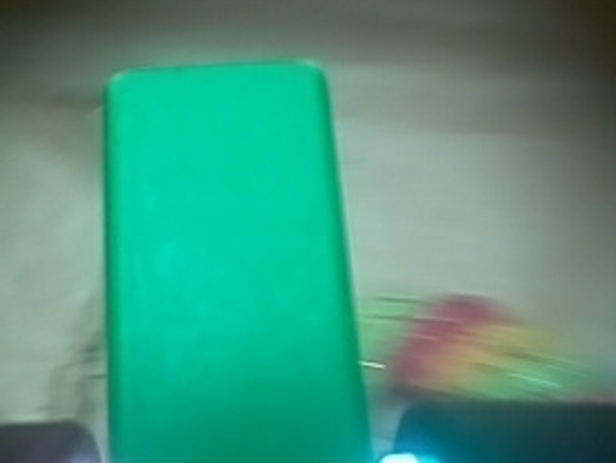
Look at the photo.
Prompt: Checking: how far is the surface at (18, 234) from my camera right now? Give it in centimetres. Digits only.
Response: 14.1

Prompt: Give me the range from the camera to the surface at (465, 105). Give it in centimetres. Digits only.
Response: 15.2

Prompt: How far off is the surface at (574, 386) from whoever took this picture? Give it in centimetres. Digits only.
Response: 13.5

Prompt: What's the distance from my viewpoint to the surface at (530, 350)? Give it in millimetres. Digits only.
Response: 137

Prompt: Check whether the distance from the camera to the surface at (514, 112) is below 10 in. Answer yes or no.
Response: yes

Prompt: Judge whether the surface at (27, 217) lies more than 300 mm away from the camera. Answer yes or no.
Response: no

